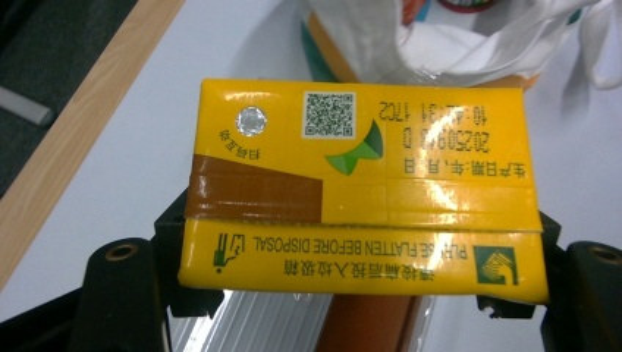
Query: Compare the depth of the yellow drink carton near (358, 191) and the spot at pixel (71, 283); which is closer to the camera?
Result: The yellow drink carton near (358, 191)
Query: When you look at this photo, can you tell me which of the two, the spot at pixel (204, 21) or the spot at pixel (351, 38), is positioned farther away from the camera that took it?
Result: The spot at pixel (204, 21)
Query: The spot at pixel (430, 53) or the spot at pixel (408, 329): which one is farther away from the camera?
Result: The spot at pixel (430, 53)
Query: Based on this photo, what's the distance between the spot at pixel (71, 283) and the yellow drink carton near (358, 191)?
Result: 32.3 cm
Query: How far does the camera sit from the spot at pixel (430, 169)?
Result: 7.1 cm
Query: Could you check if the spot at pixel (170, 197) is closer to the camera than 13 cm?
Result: No
